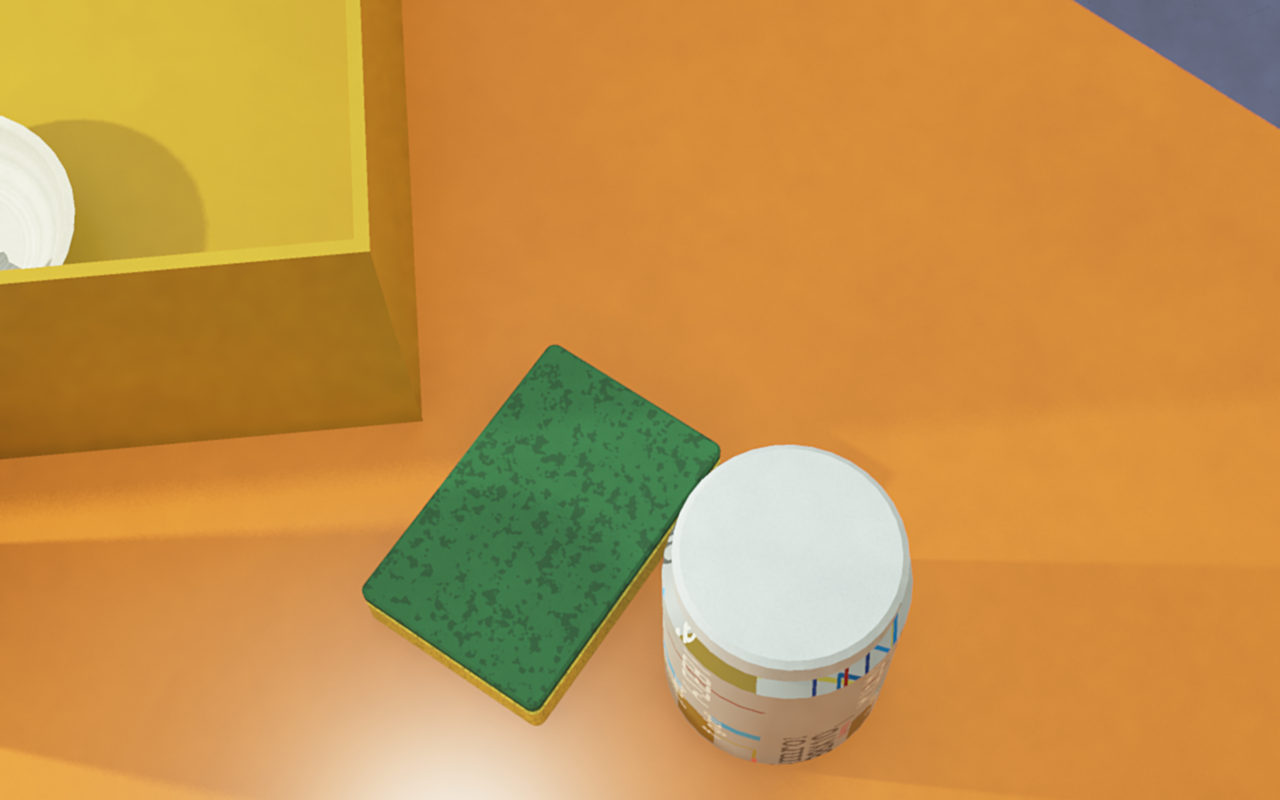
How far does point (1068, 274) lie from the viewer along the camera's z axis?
662 mm

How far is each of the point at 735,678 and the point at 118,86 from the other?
0.333 m

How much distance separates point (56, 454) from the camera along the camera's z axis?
2.105ft

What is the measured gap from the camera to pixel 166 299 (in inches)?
21.63

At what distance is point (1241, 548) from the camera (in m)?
0.621

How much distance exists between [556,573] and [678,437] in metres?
0.059

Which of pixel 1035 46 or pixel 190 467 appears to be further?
pixel 1035 46

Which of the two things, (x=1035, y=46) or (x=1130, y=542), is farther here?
(x=1035, y=46)

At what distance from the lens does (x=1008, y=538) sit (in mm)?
624

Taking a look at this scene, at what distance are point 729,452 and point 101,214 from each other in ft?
0.770

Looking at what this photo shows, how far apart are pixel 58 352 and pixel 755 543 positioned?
217mm

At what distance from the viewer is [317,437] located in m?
0.642

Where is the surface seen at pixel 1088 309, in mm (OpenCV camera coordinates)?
(152, -31, 656)

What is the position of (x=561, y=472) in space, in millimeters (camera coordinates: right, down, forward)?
(-25, 23, 610)

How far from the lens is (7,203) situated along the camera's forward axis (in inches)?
26.45

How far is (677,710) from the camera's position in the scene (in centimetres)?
60.3
